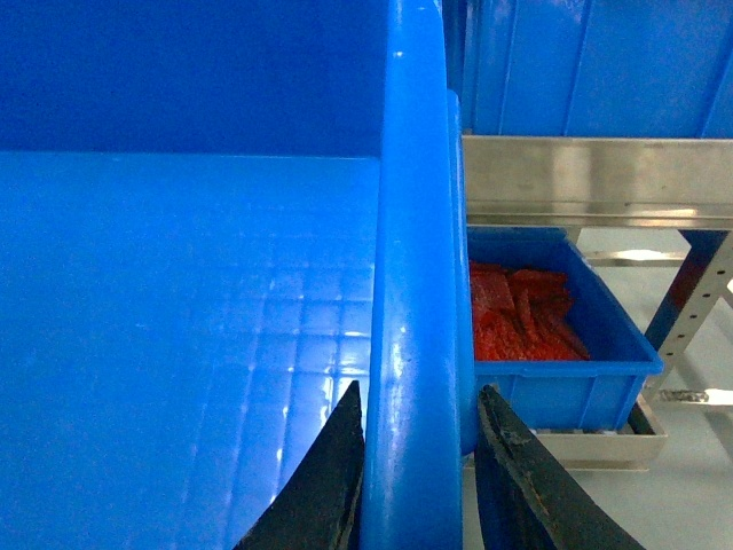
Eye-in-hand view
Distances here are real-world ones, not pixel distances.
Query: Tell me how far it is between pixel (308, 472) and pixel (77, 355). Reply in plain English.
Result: The real-world distance between pixel (308, 472) and pixel (77, 355) is approximately 235 millimetres.
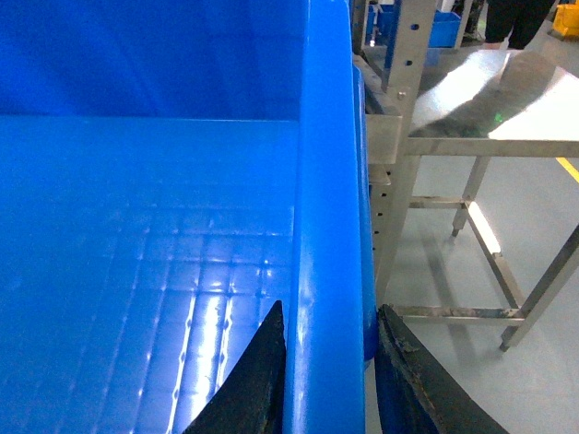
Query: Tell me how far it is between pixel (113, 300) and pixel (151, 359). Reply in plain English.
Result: The real-world distance between pixel (113, 300) and pixel (151, 359) is approximately 48 millimetres.
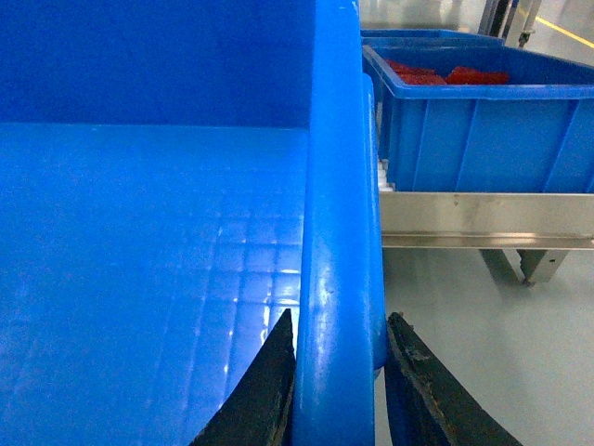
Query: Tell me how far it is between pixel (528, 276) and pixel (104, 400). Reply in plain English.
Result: The real-world distance between pixel (528, 276) and pixel (104, 400) is approximately 983 millimetres.
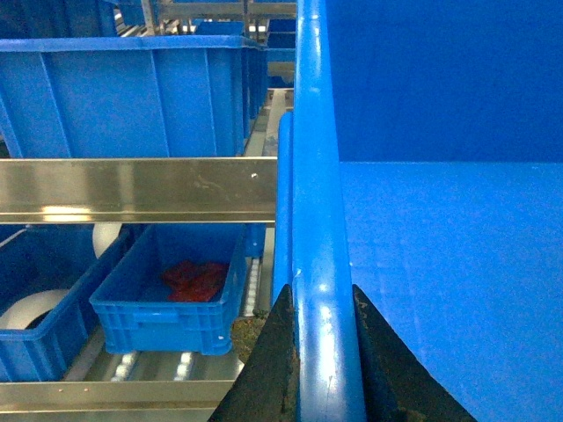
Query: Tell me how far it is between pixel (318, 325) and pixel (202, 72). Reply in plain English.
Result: The real-world distance between pixel (318, 325) and pixel (202, 72) is approximately 423 millimetres.
